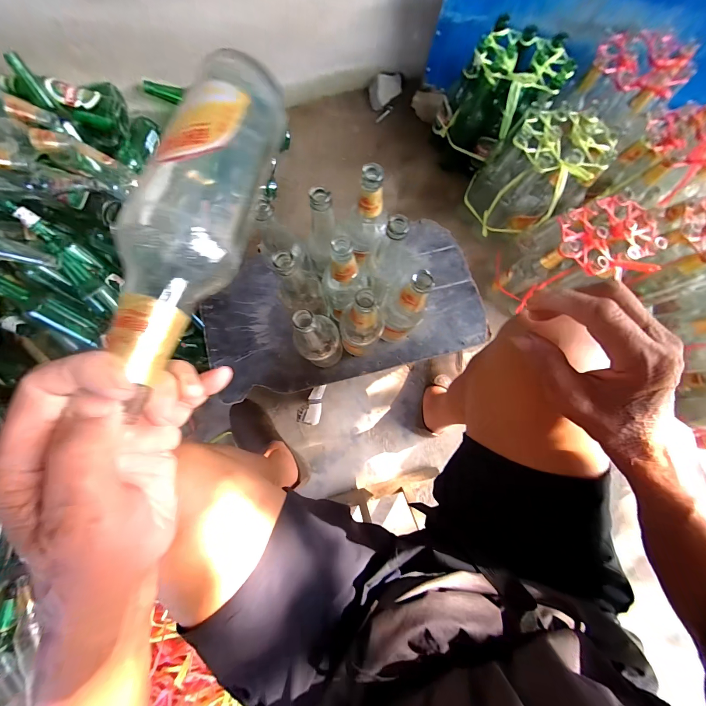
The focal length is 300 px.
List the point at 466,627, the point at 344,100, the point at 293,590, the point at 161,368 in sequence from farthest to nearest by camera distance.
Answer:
the point at 344,100, the point at 293,590, the point at 466,627, the point at 161,368

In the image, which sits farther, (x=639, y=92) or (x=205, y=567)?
(x=639, y=92)

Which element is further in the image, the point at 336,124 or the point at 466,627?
the point at 336,124

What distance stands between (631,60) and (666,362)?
974 mm

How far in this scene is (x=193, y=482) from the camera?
0.300 metres

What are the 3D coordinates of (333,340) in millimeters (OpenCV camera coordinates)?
(-28, -19, 440)

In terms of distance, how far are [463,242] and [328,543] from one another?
32.97 inches

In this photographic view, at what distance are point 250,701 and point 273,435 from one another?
1.485ft

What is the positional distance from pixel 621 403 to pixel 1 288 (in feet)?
3.617

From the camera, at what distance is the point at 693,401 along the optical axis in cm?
70.5

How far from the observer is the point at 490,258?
34.15 inches

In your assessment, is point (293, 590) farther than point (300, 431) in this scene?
No

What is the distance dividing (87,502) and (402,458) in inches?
29.05

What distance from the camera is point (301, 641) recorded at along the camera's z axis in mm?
320

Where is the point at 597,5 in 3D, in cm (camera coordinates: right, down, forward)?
(58.9, -83.5, 72.6)

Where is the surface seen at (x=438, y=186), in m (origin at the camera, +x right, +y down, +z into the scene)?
(0.262, -0.509, 0.920)

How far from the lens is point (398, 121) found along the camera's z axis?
3.162ft

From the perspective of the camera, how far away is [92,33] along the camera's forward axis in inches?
27.07

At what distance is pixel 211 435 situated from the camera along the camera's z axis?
81.8 cm

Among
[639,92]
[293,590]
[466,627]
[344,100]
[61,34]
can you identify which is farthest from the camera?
[344,100]

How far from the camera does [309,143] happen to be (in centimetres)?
92.1

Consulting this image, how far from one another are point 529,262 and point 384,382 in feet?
1.496

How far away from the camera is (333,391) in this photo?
0.822 m
